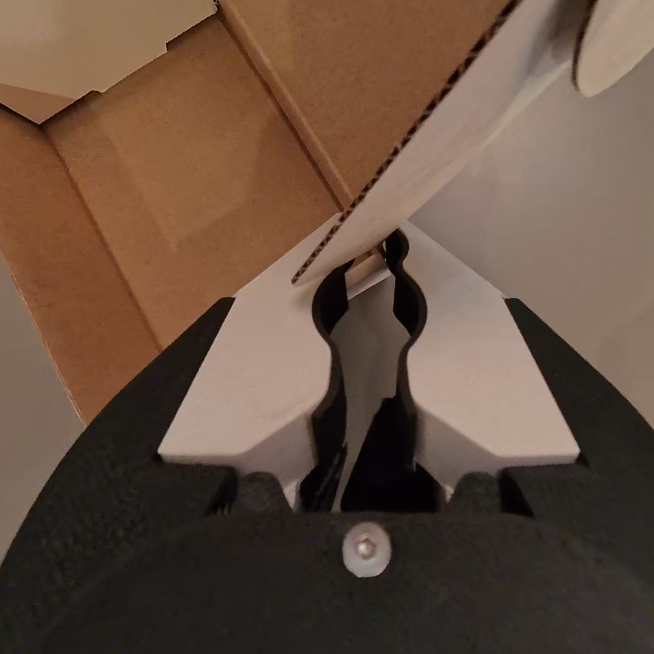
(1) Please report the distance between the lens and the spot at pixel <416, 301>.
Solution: 10 centimeters.
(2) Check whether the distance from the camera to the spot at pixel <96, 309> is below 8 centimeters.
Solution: No.
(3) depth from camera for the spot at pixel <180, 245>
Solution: 19 centimeters.
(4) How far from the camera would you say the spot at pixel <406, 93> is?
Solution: 9 centimeters.
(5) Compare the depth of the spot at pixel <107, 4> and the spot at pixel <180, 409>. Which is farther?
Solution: The spot at pixel <107, 4>.
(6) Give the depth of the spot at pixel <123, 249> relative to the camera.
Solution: 20 centimeters.
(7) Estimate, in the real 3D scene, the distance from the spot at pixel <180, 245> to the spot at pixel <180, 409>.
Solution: 13 centimeters.
